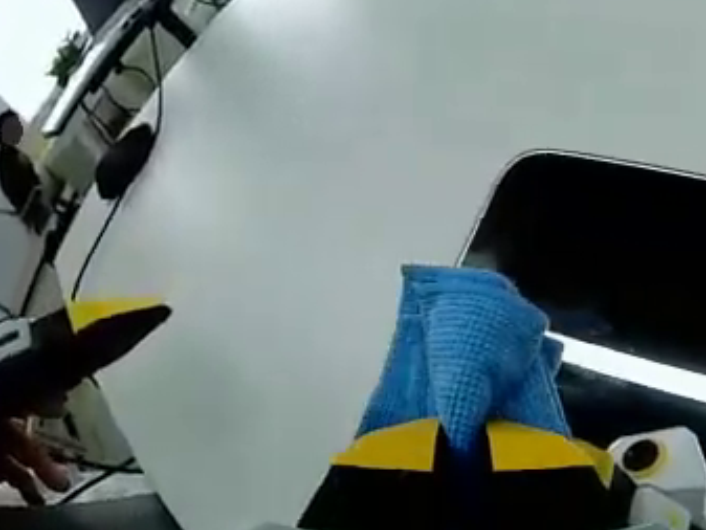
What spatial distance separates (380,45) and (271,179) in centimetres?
11.6

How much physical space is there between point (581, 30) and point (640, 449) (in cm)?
19.7

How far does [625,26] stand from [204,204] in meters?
0.29

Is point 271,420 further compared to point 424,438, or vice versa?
point 271,420

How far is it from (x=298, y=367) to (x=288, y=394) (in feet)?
0.04

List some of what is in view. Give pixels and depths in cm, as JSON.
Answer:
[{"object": "cleaning cloth", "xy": [466, 355], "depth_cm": 10.2}]

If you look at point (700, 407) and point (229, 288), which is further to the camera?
point (229, 288)

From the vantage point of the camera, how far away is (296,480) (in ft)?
0.55

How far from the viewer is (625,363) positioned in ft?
0.36

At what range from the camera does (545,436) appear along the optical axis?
8.9 centimetres

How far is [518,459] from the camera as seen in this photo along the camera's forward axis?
0.08 meters

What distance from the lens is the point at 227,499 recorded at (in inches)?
7.15

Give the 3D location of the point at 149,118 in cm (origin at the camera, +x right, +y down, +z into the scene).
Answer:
(-28.3, -18.7, 53.0)

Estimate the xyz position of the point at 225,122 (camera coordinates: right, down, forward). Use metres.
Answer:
(-0.113, -0.118, 0.353)

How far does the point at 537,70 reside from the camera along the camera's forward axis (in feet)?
0.60

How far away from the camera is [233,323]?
0.747 feet

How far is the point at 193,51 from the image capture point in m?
0.59

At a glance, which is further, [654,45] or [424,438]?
[654,45]
